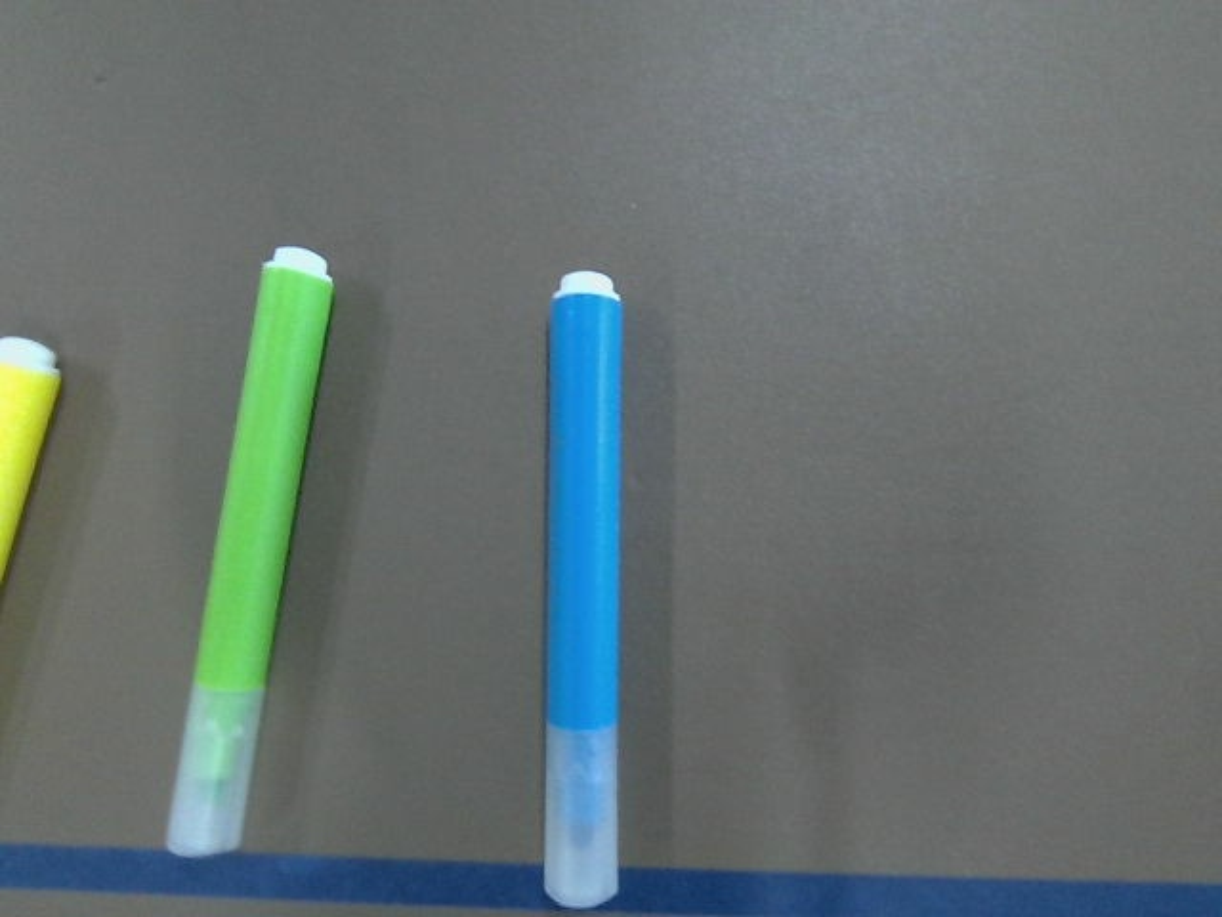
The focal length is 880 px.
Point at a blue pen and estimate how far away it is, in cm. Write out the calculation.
Pixel: (583, 383)
Edges: (548, 589), (617, 589)
Apparent span = 617 - 548 = 69 px
True span ≈ 1.5 cm
Depth = focal length × true span / apparent span = 880 × 1.5 / 69 = 19.1 cm
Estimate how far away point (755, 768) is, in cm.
19.5
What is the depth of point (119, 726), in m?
0.20
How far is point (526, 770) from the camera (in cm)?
19.8
